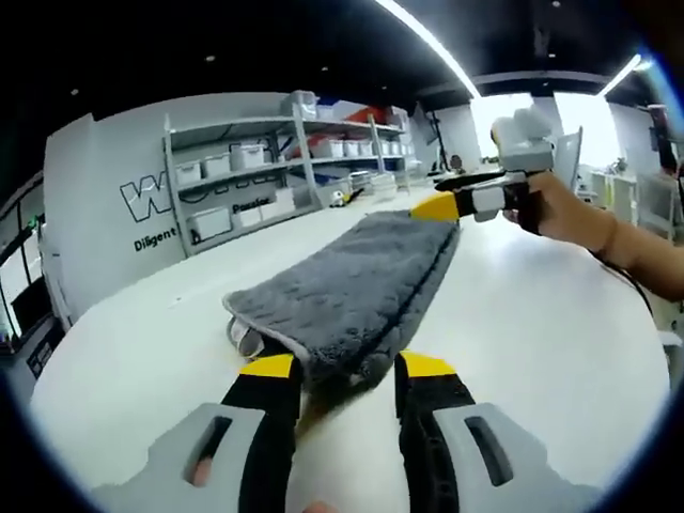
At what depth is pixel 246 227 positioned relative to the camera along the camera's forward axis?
2.039 m

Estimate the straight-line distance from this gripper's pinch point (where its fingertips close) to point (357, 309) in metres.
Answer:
0.039

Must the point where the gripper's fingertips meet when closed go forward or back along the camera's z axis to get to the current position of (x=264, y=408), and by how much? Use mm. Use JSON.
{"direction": "back", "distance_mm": 55}

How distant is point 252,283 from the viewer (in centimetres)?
33.6

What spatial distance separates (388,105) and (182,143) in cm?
438.5

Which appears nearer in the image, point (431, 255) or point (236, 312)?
point (236, 312)

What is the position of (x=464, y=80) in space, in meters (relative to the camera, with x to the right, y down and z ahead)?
(2.314, -3.421, 2.953)

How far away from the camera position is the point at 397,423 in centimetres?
8.8

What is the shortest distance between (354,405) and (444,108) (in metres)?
6.814

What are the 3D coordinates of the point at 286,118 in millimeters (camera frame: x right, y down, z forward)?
(-677, -1584, 2193)

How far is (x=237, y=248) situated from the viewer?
2.184ft

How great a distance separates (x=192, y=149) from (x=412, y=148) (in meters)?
4.436

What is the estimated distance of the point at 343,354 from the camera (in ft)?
0.393

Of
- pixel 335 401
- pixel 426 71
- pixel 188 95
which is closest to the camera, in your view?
pixel 335 401

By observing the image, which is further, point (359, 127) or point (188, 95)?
point (359, 127)

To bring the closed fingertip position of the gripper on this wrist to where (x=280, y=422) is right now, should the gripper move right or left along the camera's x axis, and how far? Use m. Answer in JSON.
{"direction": "left", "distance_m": 0.023}

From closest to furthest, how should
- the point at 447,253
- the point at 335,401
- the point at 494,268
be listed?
1. the point at 335,401
2. the point at 494,268
3. the point at 447,253

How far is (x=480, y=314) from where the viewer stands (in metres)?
0.153

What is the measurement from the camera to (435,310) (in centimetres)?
17.8

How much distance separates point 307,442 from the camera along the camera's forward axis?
0.279 ft

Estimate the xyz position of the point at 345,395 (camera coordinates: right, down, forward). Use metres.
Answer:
(0.000, 0.082, 0.114)

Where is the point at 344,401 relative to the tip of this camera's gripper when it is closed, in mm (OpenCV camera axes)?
(2, 33, -14)

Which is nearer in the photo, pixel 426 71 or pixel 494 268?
pixel 494 268

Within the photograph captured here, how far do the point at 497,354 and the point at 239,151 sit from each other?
236.4 cm

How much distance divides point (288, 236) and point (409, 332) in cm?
56.0

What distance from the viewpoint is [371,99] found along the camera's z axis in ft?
12.722

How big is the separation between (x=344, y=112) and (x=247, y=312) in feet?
14.545
